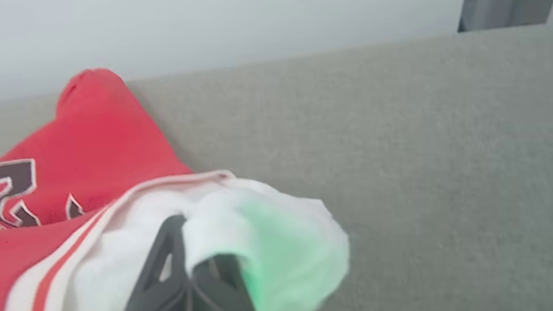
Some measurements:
- Which has the larger distance to the camera, point (10, 58) or the tabletop at (482, 232)? Reply in plain English.
- For point (10, 58) versus the tabletop at (482, 232), the deeper object is point (10, 58).
- What margin of depth does point (15, 26) have over point (487, 253)? Reply in plain English.
- Relative to point (487, 253), point (15, 26) is further back by 22.4 cm.
- Tell me the distance from the camera to point (490, 42). Reply in plain English.
- The distance from the camera to point (490, 42) is 36.2 cm.
- Farther one, point (284, 175) or point (453, 242)? Reply in plain English.
- Given point (284, 175) and point (453, 242), the farther one from the lens is point (284, 175).
- Range to point (8, 20)? Reply in plain English.
- The camera is separated from point (8, 20) by 48.0 cm.
